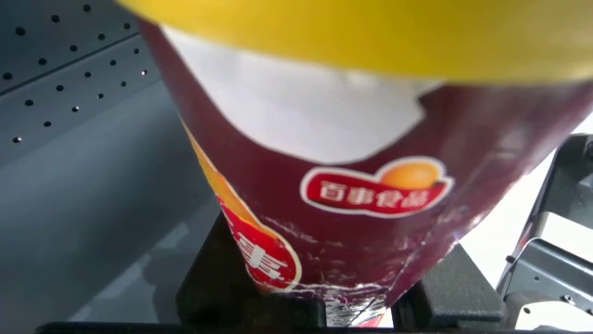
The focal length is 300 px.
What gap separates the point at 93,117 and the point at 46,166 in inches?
1.97

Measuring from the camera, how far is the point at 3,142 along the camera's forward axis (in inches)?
7.66

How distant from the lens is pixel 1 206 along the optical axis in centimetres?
19.4

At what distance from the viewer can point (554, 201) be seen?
17.20 inches

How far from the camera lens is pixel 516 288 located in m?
0.399

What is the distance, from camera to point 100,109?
241 mm

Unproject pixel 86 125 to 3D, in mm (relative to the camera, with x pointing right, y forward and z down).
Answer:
(-164, 234, -34)

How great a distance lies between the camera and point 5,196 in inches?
7.74

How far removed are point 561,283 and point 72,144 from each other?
1.832 feet

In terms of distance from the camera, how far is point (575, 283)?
374 millimetres

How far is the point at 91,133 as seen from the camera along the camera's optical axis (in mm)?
233

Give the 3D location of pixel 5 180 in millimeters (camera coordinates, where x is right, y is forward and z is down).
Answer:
(-196, 201, 8)

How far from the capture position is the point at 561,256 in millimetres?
380

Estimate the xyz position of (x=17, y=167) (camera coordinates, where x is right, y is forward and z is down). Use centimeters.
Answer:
(-19.3, 20.6, -0.1)
